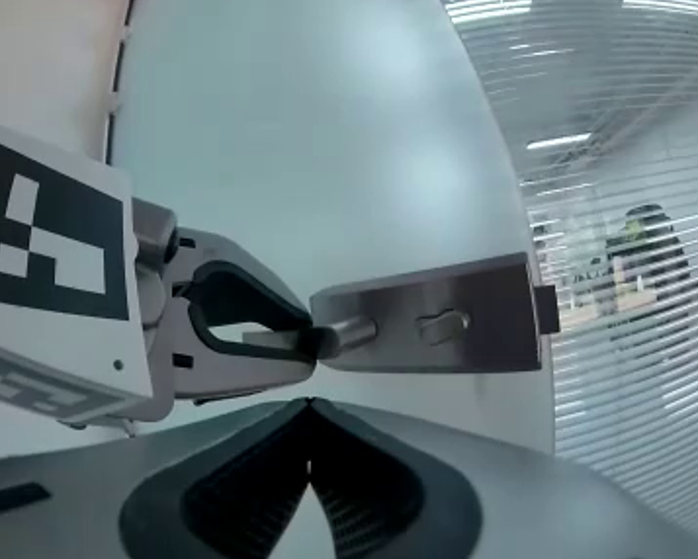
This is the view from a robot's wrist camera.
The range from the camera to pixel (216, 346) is 5.2 inches.
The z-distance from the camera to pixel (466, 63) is 18.4 inches.
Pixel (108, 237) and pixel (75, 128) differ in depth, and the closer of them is pixel (108, 237).
